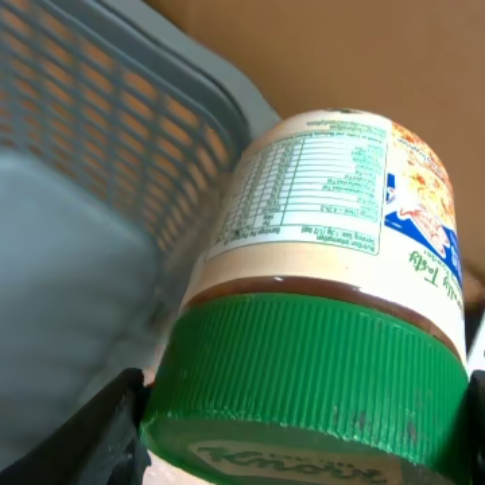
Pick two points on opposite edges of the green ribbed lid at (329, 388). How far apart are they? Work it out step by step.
Actual span ≈ 6.1 cm
Edges: (154, 387), (465, 390)
Span in pixels = √((465 - 154)² + (390 - 387)²) = 311 px
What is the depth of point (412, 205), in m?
0.102
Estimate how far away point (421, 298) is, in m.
0.088
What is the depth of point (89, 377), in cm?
42.2
